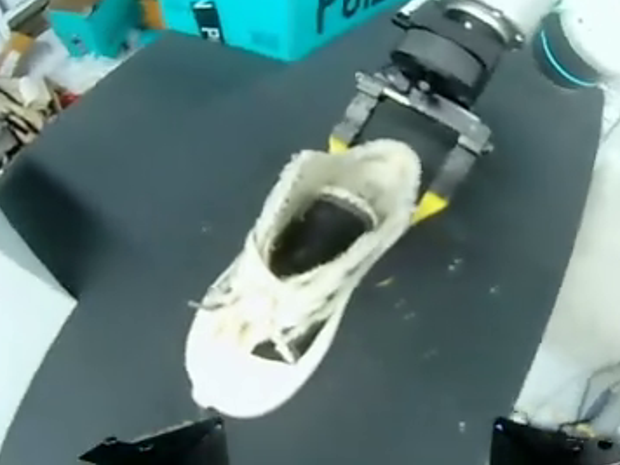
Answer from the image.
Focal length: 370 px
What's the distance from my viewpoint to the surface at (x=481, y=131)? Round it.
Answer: 28 cm.
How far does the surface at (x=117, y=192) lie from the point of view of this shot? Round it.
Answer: 36 cm.
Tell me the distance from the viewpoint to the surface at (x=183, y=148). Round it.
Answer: 39 cm.
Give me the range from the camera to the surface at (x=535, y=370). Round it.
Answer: 88 cm.
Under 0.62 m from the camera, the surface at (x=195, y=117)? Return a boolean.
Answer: True
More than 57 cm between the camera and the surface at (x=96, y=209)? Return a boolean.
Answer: False
